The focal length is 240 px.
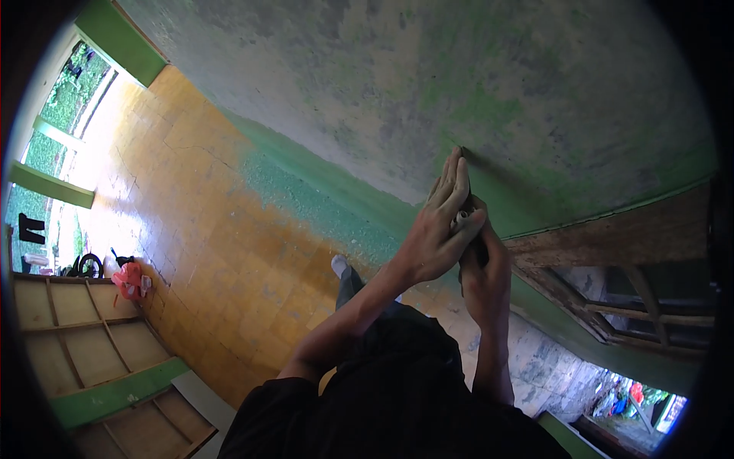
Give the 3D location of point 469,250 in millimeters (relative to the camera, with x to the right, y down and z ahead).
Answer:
(120, 23, 256)

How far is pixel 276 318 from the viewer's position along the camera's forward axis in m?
1.443

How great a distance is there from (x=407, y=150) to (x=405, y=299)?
1123mm

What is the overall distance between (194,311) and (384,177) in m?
1.836

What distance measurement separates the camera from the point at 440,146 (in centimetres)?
30.6

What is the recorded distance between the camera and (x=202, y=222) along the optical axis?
1.493 metres

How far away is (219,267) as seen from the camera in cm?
148.5

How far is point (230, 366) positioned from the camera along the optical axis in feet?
4.416

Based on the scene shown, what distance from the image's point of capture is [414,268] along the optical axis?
10.80 inches

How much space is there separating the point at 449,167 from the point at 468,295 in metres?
0.161

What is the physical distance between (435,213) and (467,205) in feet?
0.148

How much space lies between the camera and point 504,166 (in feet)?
0.824

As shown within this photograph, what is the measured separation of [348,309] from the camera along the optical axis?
1.028ft

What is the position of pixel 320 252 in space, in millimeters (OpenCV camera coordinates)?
(-302, 134, 1486)

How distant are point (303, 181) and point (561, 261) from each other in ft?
4.994

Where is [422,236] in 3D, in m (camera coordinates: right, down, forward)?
(0.064, 0.007, 0.271)

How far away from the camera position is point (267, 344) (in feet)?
4.636

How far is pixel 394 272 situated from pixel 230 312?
1.647m
